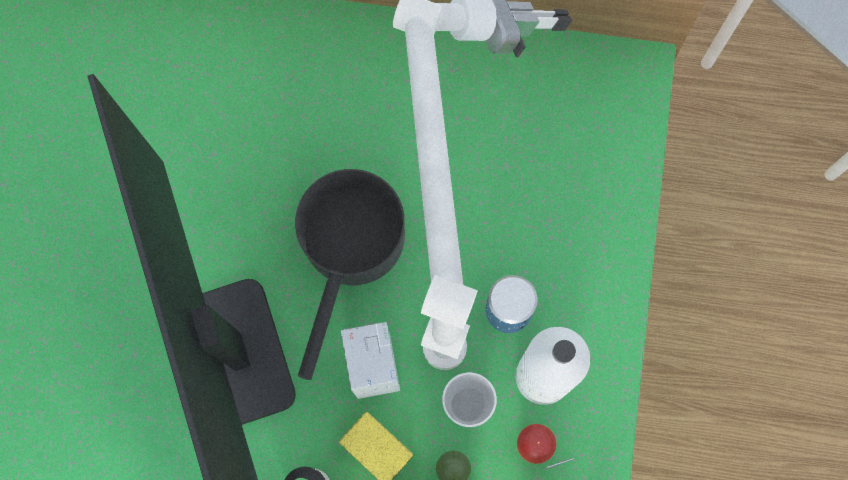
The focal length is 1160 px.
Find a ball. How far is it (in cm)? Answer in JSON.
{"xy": [453, 466], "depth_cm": 174.7}
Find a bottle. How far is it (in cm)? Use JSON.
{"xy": [552, 365], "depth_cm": 155.5}
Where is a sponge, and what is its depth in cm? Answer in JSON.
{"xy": [376, 448], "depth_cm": 177.1}
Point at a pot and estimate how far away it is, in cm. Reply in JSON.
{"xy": [347, 239], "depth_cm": 187.8}
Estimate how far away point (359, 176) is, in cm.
183.5
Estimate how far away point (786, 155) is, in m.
2.651
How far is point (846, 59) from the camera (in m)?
2.214
